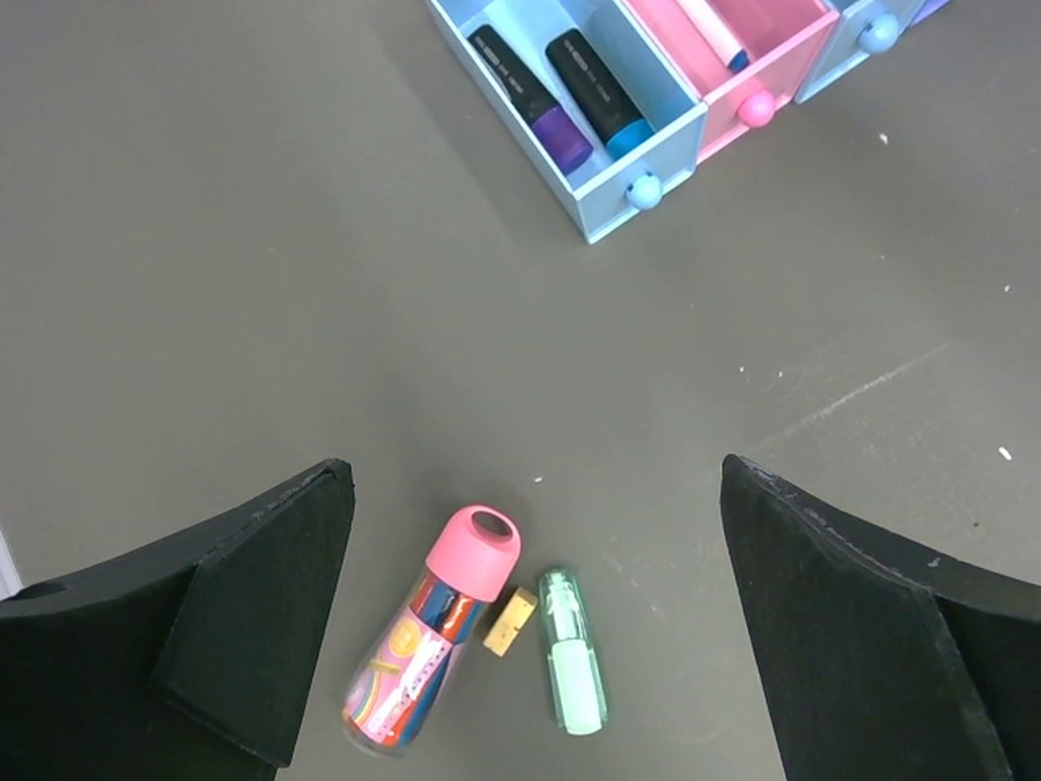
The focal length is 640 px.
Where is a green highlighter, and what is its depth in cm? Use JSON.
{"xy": [579, 700], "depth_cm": 33.2}
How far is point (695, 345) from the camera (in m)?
0.360
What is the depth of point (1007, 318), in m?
0.341
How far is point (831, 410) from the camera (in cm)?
34.7
